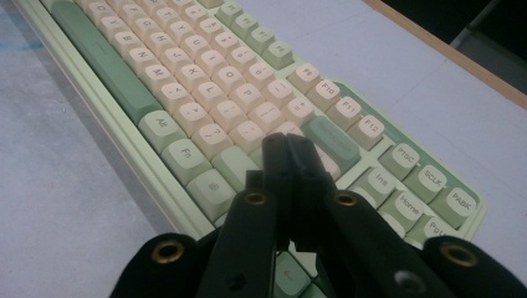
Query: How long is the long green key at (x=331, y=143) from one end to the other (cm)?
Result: About 3.6 centimetres.
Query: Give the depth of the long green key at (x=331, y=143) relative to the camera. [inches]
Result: 6.3 inches, roughly.
